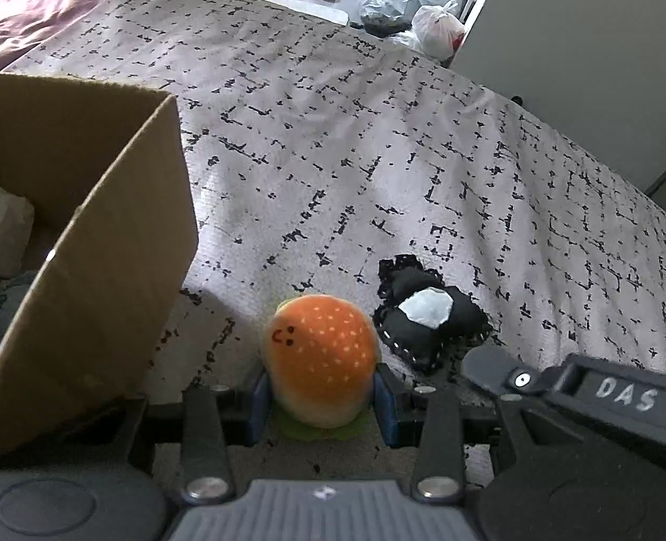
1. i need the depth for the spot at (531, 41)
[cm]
96.6
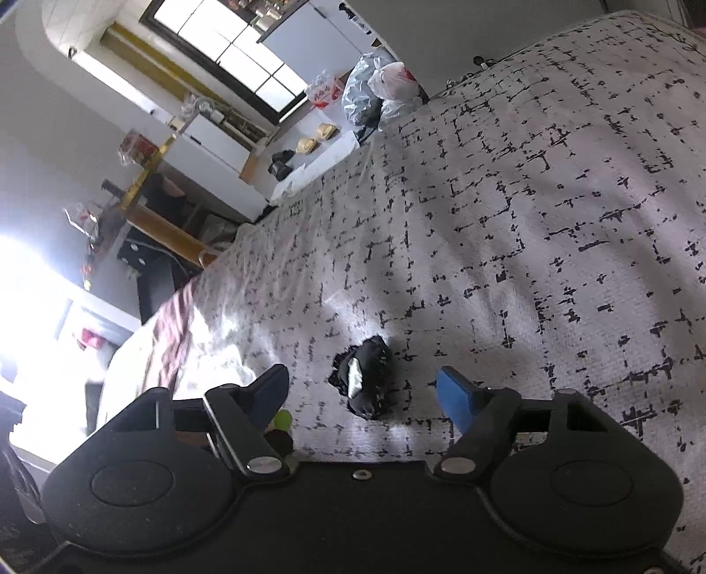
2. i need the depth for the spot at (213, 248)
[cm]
100.7
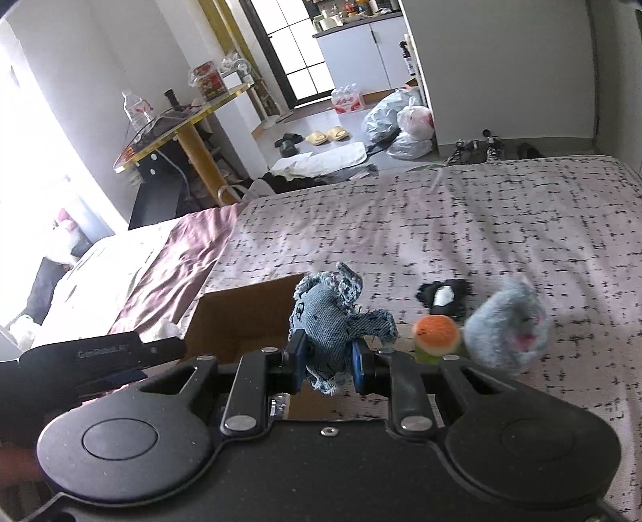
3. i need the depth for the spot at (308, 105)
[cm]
286.2
